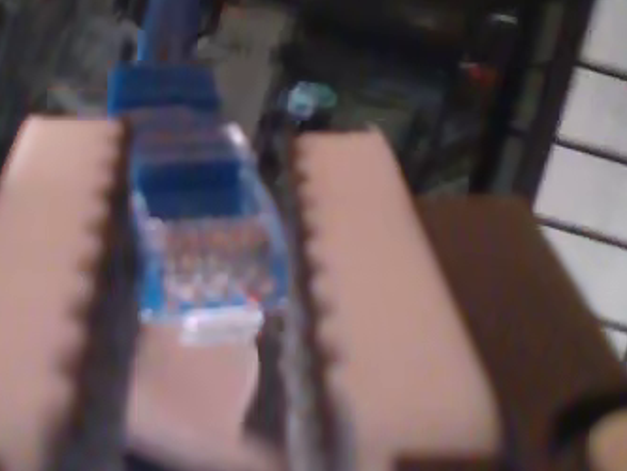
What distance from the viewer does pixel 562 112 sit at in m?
2.398

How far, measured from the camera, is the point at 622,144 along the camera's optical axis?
2.396m

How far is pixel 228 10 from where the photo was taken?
2559mm

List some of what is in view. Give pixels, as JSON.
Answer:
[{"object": "clear plug", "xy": [192, 236]}]

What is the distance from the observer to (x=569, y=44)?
2.400m

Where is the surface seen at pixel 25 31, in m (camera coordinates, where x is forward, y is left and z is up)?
(2.319, 0.596, 0.422)

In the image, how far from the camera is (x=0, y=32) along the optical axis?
7.594 ft

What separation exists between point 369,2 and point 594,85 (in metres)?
0.526

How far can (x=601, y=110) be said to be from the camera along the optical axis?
2395 millimetres

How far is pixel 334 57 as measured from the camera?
8.524ft

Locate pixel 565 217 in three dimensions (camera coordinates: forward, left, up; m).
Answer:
(2.412, -0.515, 0.039)

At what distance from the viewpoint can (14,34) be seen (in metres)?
2.319
